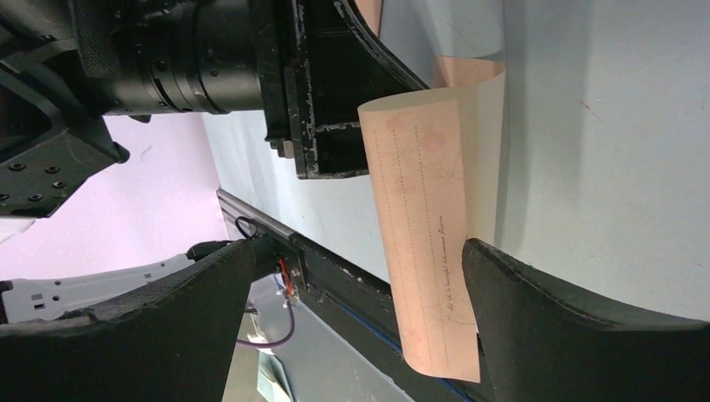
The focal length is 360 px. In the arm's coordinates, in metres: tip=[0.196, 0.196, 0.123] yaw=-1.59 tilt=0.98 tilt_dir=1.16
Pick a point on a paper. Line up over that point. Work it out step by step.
Paper: pixel (434, 188)
Spot straight below the gripper: (519, 170)
Gap right in the image ≈ 0.016 m (measured parallel to the ground, though from here the point appears left of the landing spot)
Gap up in the image ≈ 0.025 m (measured parallel to the ground, though from here the point appears below the landing spot)
Image right, in the arm's axes = (cos(yaw), sin(yaw)) = (cos(-1.59), sin(-1.59)) = (-0.019, -1.000)
Image up, in the arm's axes = (-sin(yaw), cos(yaw)) = (1.000, -0.019)
Move = gap right * image right + gap up * image up = 0.016 * (-0.019, -1.000) + 0.025 * (1.000, -0.019) = (0.025, -0.016) m
Goal = tip + move = (0.196, 0.196) + (0.025, -0.016) = (0.221, 0.180) m
Length of the move = sqrt(0.025^2 + (-0.016)^2) = 0.030 m
Lined up before the move (within 0.02 m)? 0.030 >= 0.02, so no
